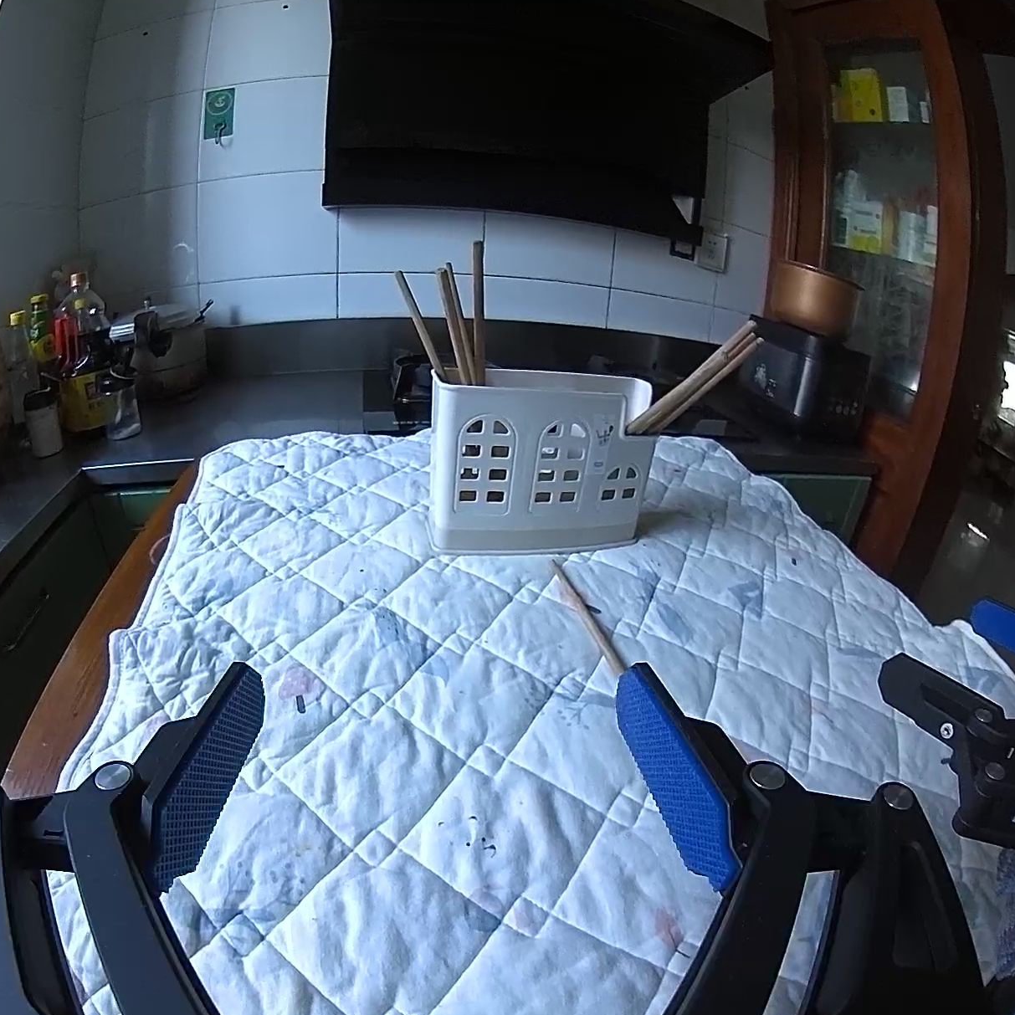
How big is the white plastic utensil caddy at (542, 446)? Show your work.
True size ≈ 15.7 cm
Edges: (540, 553), (545, 371)
Size in the image = √((545 − 540)² + (553 − 371)²) = 182 px
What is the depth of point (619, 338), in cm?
117.3
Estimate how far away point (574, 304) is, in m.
1.145
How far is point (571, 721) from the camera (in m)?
0.277
